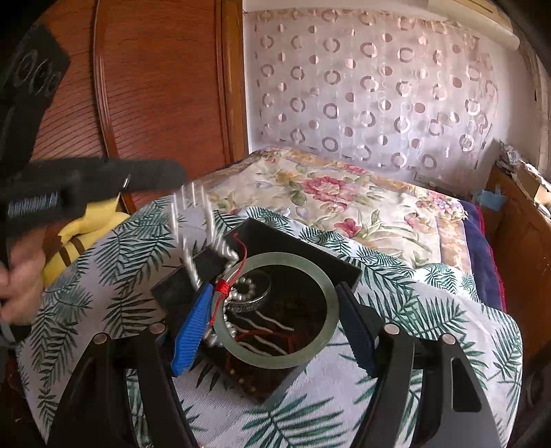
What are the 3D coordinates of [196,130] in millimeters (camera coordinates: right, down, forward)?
(-412, -541, 978)

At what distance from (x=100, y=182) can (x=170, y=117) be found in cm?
99.2

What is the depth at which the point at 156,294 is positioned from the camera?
149 mm

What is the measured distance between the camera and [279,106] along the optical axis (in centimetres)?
180.6

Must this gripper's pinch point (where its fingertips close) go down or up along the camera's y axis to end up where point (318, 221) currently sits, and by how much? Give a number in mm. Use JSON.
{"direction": "up", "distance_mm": 77}

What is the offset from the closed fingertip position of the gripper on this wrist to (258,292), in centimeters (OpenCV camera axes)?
(-1.6, 1.7, 5.4)

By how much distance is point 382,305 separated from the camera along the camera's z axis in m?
0.19

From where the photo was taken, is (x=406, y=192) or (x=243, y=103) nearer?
(x=406, y=192)

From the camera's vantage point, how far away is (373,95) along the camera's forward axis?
1349mm

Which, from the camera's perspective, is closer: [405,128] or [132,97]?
[132,97]

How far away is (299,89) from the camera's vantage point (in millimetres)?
1615

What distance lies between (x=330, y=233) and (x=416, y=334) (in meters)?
0.52

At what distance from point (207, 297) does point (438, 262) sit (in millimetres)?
766

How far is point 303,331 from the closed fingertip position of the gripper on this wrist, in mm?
61

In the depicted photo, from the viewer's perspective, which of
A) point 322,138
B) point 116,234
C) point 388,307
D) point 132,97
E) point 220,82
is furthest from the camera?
point 322,138

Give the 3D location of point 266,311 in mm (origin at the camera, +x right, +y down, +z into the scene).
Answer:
(-7, 70, 179)

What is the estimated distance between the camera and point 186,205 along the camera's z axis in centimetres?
34.9

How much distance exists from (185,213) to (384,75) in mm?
1821

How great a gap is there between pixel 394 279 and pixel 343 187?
844 millimetres

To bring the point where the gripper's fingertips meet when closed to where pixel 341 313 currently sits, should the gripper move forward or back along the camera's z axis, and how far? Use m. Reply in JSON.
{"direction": "back", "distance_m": 0.029}

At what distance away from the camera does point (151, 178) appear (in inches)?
3.91

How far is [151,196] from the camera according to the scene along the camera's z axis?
856 mm

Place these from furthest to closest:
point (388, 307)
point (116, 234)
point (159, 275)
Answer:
point (116, 234) > point (159, 275) > point (388, 307)

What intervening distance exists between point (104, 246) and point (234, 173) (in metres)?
0.82

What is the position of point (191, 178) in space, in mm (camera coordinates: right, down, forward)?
(-451, -294, 1072)

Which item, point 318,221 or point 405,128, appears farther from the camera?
point 405,128

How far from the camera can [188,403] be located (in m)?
0.12
